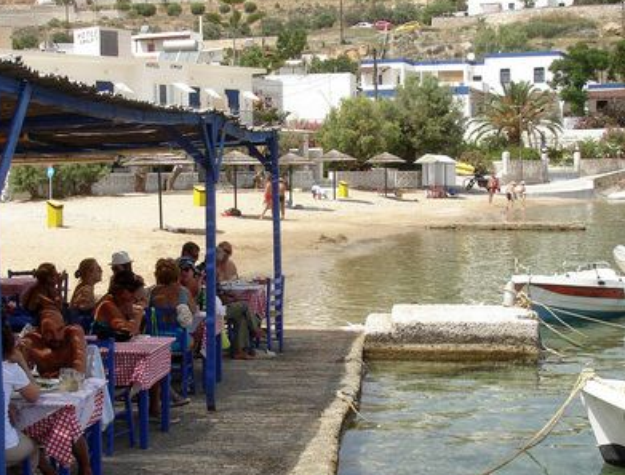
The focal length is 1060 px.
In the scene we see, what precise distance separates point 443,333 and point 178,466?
728cm

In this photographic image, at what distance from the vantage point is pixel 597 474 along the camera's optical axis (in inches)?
407

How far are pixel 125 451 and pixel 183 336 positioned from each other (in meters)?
1.93

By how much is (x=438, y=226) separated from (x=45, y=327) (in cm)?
3325

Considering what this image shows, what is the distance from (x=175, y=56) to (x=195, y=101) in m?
14.6

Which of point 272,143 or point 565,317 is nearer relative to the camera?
point 272,143

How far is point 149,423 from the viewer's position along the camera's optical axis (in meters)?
9.59

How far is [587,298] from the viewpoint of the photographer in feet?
63.3

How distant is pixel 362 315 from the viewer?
19.3 meters

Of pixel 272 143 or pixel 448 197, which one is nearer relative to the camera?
pixel 272 143

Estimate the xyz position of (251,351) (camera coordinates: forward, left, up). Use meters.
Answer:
(13.03, 0.75, -1.40)

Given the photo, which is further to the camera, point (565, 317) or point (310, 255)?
point (310, 255)

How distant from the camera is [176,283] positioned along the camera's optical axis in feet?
34.9

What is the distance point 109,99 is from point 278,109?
59.4 metres

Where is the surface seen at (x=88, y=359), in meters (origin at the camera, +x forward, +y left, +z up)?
(7.84, 1.66, -0.90)

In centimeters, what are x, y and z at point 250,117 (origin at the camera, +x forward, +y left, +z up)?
(5607, 328, 631)

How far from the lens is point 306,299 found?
845 inches

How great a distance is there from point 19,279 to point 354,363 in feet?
15.1

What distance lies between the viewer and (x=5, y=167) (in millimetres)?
6316

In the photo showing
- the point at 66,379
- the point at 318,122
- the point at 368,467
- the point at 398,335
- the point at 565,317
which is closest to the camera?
the point at 66,379

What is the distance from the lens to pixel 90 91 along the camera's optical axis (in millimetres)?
7432

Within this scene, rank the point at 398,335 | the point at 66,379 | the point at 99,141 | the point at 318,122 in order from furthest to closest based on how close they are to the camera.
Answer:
the point at 318,122, the point at 398,335, the point at 99,141, the point at 66,379

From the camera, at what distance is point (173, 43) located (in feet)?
252
